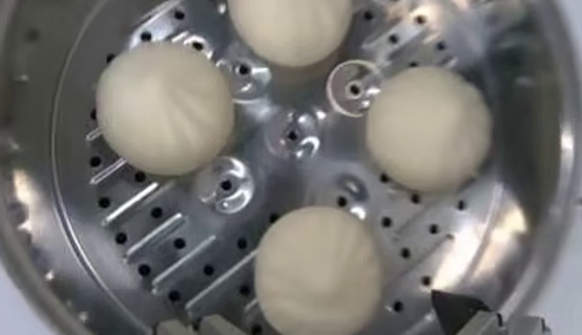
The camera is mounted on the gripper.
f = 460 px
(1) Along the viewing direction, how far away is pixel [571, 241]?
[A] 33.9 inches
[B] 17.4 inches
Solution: [B] 17.4 inches
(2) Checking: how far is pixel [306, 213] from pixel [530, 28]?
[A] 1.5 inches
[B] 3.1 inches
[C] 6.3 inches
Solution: [C] 6.3 inches
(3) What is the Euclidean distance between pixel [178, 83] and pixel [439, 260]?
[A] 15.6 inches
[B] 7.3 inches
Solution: [B] 7.3 inches
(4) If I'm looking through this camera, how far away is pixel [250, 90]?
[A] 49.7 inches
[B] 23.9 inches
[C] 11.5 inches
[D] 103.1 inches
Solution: [C] 11.5 inches
